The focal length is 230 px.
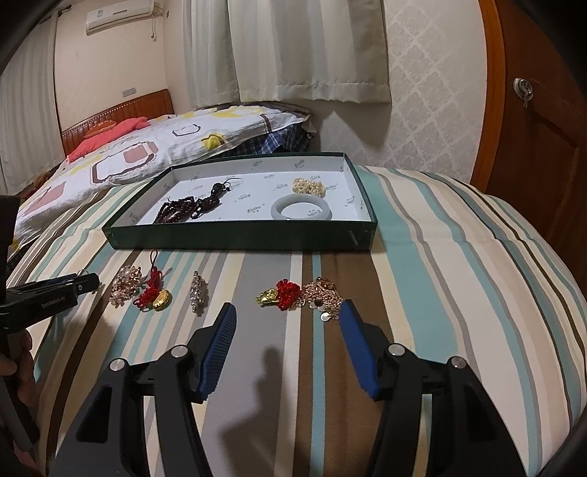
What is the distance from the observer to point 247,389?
0.121 m

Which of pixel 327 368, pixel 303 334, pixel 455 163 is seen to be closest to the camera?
pixel 327 368

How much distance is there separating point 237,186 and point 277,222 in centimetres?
18.1

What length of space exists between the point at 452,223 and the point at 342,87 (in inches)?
25.78

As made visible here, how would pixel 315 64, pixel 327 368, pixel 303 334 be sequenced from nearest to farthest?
1. pixel 327 368
2. pixel 303 334
3. pixel 315 64

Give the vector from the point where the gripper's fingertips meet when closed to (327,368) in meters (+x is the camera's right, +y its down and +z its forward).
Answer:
(0.026, 0.039, 0.000)

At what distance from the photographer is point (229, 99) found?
3.588 feet

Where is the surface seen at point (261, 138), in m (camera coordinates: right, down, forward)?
(-0.094, -0.444, 0.798)

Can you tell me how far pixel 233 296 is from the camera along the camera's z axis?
0.592 ft

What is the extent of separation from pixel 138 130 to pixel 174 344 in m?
2.236

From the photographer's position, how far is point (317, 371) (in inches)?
5.05

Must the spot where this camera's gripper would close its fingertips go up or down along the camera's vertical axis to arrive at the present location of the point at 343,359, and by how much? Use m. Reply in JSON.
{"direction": "down", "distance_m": 0.035}

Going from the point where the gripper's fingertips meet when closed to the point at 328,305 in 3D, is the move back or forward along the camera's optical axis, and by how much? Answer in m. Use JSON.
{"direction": "forward", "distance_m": 0.034}

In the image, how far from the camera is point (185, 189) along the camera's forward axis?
1.169ft

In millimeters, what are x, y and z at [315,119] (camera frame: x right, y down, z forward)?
(132, -589, 875)

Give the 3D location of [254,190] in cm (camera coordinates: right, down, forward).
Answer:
(-4.7, -9.0, 32.4)

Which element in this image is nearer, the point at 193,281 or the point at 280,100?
the point at 193,281

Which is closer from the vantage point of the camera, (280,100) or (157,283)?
(157,283)

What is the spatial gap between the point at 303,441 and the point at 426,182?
0.420 m

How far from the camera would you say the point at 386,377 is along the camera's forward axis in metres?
0.064

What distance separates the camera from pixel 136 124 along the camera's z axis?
1.502 m

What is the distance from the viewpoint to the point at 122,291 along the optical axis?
7.10 inches

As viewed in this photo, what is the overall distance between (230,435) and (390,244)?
221 mm

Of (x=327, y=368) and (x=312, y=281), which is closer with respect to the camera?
(x=327, y=368)

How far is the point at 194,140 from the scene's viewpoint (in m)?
0.683

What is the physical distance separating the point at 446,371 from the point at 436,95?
79.3cm

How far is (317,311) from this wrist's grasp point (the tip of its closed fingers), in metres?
0.043
